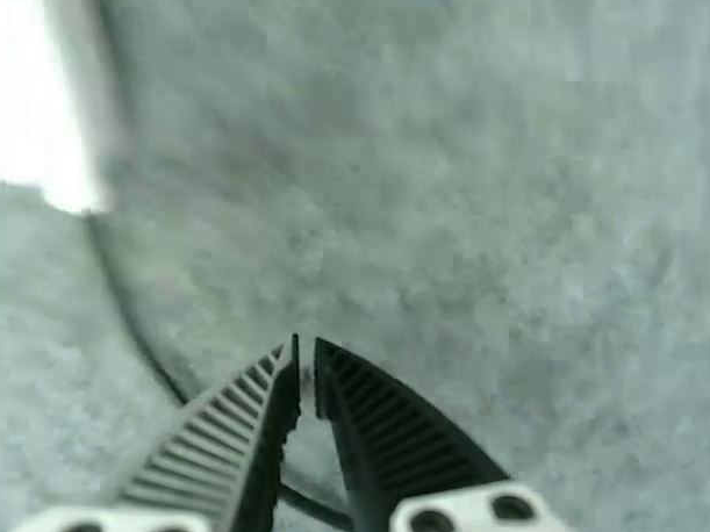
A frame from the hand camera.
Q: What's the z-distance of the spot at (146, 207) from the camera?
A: About 12.3 cm.
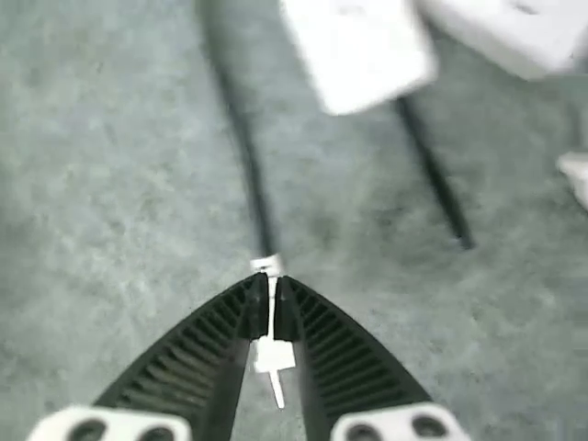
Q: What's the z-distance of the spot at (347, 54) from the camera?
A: About 11.7 cm.
